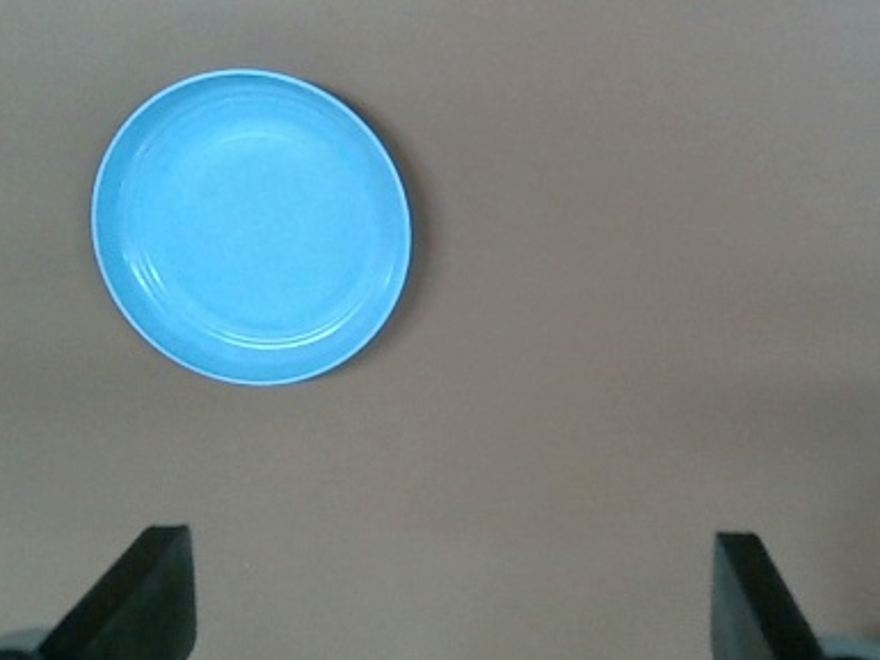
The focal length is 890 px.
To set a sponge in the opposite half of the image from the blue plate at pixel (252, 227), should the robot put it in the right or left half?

right

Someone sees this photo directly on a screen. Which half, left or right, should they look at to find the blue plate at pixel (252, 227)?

left

